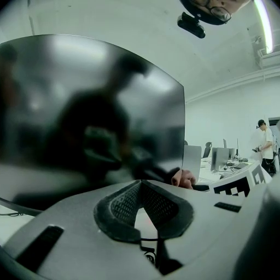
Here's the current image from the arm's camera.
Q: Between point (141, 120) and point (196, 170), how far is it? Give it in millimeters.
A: Around 476 millimeters.
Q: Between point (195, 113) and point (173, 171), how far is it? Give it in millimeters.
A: Around 3450 millimeters.
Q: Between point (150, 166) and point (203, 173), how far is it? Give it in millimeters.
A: Around 737 millimeters.
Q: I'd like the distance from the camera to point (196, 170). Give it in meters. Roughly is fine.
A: Around 0.42 meters.
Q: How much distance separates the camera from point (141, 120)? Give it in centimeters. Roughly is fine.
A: Around 17 centimeters.
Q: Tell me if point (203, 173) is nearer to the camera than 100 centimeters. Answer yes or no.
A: Yes.
